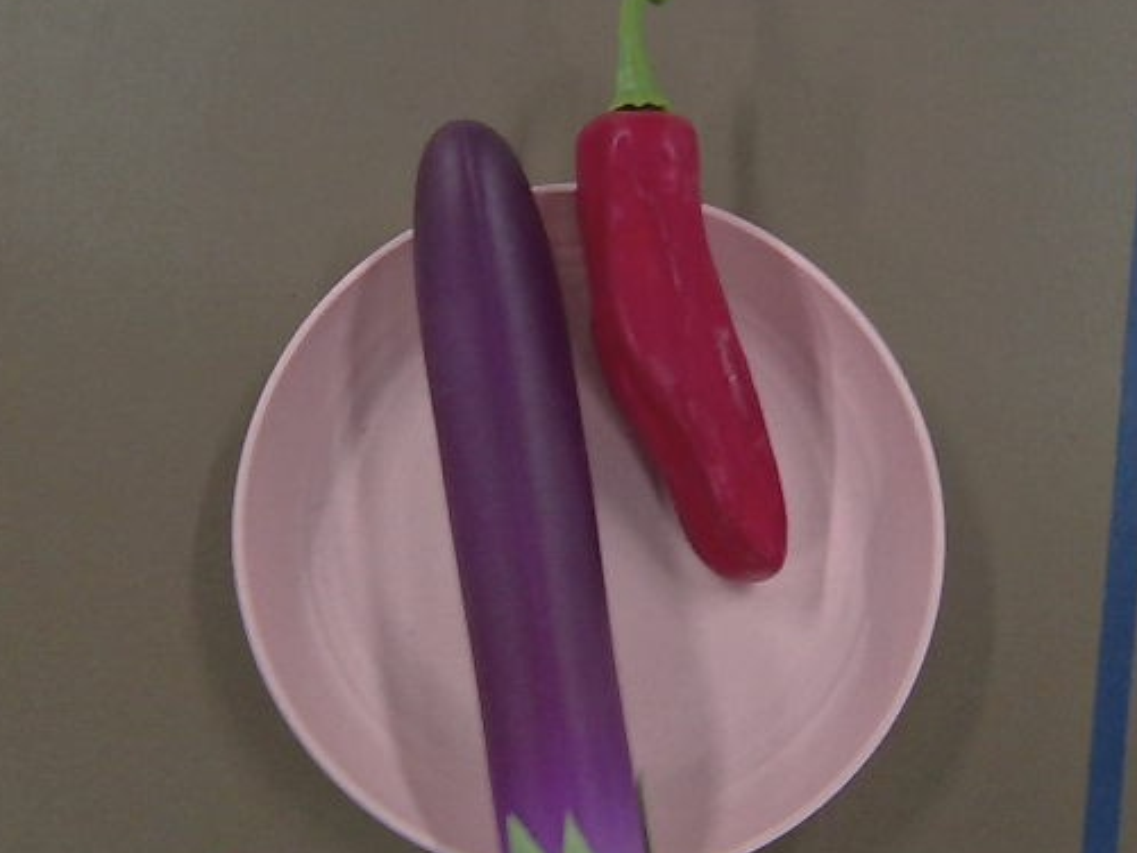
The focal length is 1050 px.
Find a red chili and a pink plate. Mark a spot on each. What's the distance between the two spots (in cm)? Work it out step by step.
Red chili: pixel (681, 384), depth ≈ 29.7 cm
Pink plate: pixel (786, 724), depth ≈ 31.2 cm
Gap in the image plane ≈ 10.6 cm
Depth gap = 31.2 - 29.7 = 1.5 cm
Straight-line distance = √(gap in the image plane² + depth gap²) = √(10.6² + 1.5²) = 10.7 cm
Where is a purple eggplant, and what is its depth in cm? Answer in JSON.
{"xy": [525, 543], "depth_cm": 27.5}
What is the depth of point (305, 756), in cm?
32.5
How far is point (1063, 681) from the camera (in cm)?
32.2
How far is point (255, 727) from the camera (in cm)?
32.7
